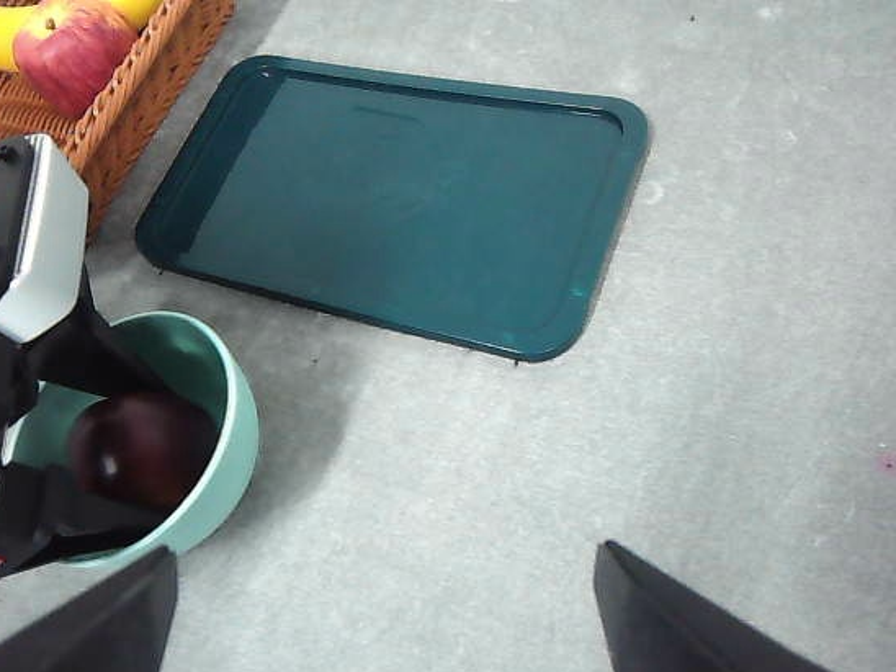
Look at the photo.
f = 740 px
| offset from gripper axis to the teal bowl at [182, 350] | 9 centimetres to the left, 3 centimetres down |
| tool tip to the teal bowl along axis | 22 centimetres |
